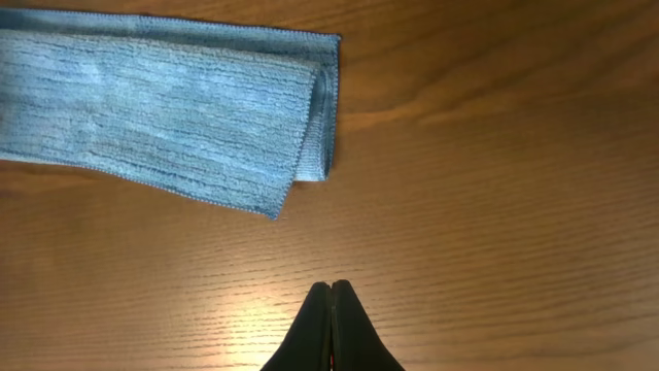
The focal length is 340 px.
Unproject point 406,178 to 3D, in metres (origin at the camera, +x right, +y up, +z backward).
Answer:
(0.054, 0.004, -0.226)

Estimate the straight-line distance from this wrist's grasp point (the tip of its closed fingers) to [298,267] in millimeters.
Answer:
146

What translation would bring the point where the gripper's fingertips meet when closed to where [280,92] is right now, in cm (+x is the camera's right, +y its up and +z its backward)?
(-2.7, 8.9, -10.3)

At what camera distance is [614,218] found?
211 millimetres

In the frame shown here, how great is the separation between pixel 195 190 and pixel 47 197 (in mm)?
138

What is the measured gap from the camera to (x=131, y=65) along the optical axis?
22.3 cm

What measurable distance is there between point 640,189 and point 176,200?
1.021 ft

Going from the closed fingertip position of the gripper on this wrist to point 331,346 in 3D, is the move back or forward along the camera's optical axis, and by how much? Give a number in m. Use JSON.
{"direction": "back", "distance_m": 0.022}

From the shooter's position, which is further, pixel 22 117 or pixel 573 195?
pixel 22 117

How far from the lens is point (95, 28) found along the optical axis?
248 mm

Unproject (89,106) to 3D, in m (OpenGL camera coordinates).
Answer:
(-0.167, 0.055, -0.233)

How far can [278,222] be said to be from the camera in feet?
0.78

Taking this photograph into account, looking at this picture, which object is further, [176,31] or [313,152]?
[176,31]

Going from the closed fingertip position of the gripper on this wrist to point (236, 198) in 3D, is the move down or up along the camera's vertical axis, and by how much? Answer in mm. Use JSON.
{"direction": "up", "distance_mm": 26}

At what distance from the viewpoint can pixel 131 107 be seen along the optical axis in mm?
228

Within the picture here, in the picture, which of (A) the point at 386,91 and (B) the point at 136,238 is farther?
(B) the point at 136,238

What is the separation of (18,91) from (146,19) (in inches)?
4.12

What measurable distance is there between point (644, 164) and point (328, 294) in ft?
0.78

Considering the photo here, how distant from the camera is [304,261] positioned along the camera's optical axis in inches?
9.31

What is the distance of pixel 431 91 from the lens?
0.22 m

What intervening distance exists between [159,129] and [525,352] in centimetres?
28.7

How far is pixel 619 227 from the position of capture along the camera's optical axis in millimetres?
211

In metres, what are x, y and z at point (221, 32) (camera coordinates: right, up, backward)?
(-0.074, 0.108, -0.236)

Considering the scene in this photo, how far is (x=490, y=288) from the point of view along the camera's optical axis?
22.1 cm
